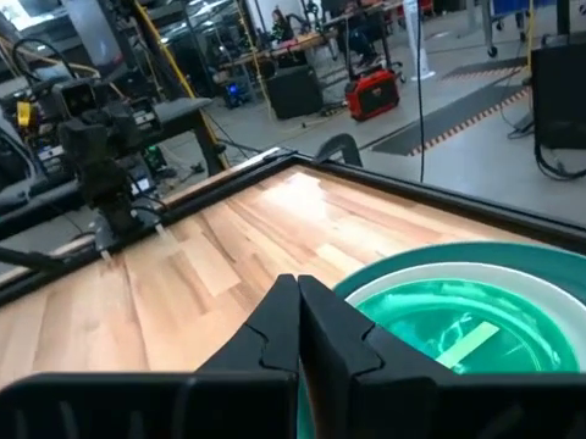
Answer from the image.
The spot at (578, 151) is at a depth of 7.2ft.
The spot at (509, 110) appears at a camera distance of 9.9ft.
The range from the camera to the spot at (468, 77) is 13.6ft.
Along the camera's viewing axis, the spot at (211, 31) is 17.1ft out.
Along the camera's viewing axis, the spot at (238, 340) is 0.2ft out.
